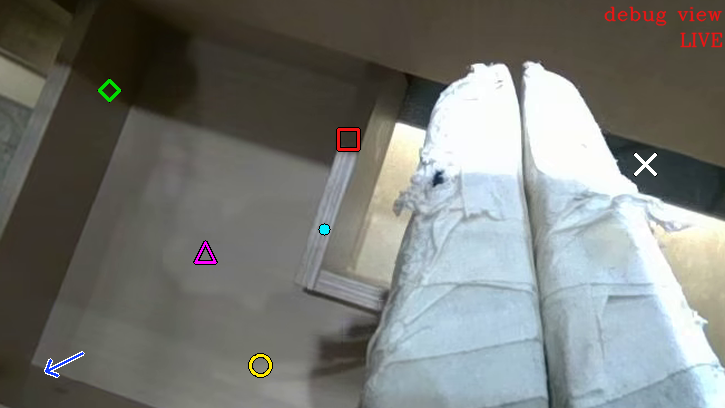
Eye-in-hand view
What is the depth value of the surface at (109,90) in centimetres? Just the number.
71
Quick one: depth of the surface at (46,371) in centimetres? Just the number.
75
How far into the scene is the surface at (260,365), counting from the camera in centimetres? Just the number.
73
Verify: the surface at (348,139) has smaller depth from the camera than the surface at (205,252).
Yes.
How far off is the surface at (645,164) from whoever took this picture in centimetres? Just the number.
70
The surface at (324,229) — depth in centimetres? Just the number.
61
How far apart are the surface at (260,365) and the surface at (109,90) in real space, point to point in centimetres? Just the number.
30
